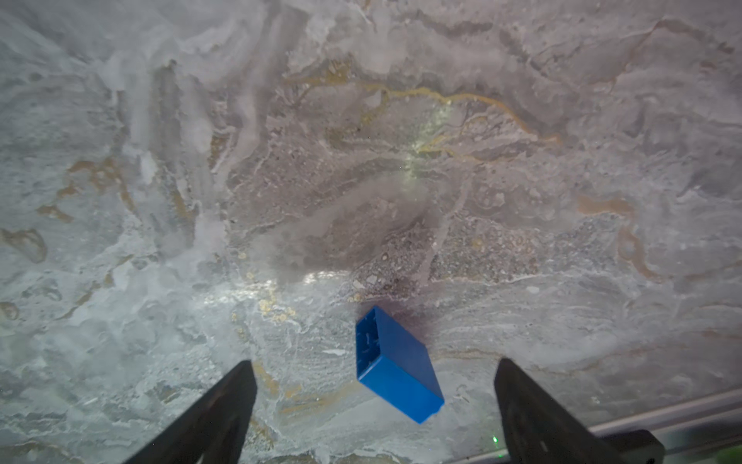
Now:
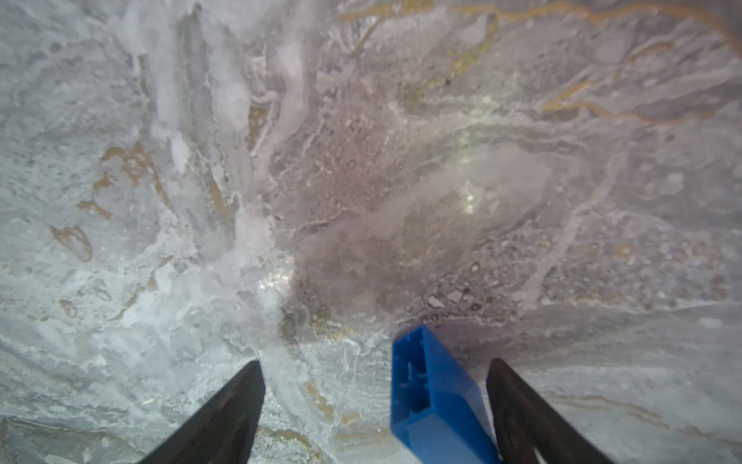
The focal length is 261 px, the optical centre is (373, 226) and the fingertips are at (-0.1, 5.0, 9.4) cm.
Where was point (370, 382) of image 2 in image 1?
[309, 356]
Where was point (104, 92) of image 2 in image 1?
[80, 116]
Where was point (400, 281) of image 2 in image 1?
[331, 269]
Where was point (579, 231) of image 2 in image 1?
[449, 229]
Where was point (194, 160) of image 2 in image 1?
[161, 174]
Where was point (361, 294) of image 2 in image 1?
[300, 281]
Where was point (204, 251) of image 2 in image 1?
[164, 250]
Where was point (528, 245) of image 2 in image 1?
[419, 240]
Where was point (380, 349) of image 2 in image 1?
[317, 326]
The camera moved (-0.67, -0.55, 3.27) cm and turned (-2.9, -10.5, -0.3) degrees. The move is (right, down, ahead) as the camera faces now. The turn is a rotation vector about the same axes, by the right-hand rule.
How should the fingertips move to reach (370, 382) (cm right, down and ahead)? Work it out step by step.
In image 1: (309, 356)
Lens distortion: small
Corrected for the turn = (309, 356) rotated by (2.9, 10.5, 0.3) degrees = (358, 336)
Disparity in y = 336 - 382 = -46 px
Pixels from centre = 336 - 226 = 110 px
Depth = (focal length · move down - pixels from centre · move ahead) / disparity = (261 · (-0.55) - 110 · 3.27) / (-46) = (-143.55 - 359.7) / (-46) = -503.25 / (-46) = 10.9 cm
Right of the camera ≈ -0.1 cm
Down from the camera ≈ 6.1 cm
From the fingertips = (right, down, depth) - fingertips = (-0.1, 6.1, 10.9) - (-0.1, 5.0, 9.4) = (0.0, 1.1, 1.5) cm
Between the fingers? maybe
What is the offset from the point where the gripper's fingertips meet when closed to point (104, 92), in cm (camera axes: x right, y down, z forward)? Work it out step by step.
In image 1: (80, 116)
Lens distortion: small
Corrected for the turn = (80, 116) rotated by (2.9, 10.5, 0.3) degrees = (167, 118)
Disparity in x = 167 - 104 = 63 px
Pixels from centre = 167 - 373 = -206 px
Depth = (focal length · move right - pixels from centre · move ahead) / disparity = (261 · (-0.67) - (-206) · 3.27) / 63 = (-174.87 - (-673.62)) / 63 = 498.75 / 63 = 7.9 cm
Right of the camera ≈ -8.2 cm
Down from the camera ≈ -3.8 cm
From the fingertips = (right, down, depth) - fingertips = (-8.2, -3.8, 7.9) - (-0.1, 5.0, 9.4) = (-8.1, -8.8, -1.5) cm
Between the fingers? no
